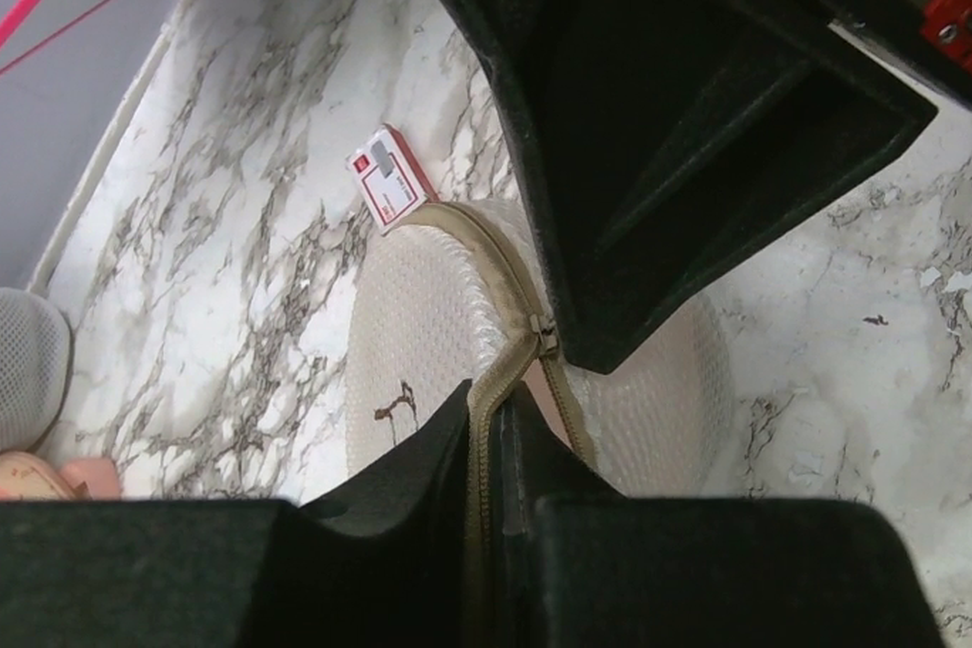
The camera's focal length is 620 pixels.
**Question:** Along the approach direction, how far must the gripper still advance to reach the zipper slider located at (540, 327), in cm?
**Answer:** 0.6 centimeters ahead.

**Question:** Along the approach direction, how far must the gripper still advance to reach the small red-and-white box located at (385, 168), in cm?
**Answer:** 22.8 centimeters ahead.

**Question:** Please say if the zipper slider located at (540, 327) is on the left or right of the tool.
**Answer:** My answer: right.

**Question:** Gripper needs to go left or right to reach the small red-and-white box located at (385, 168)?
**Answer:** Left, as far as I can tell.

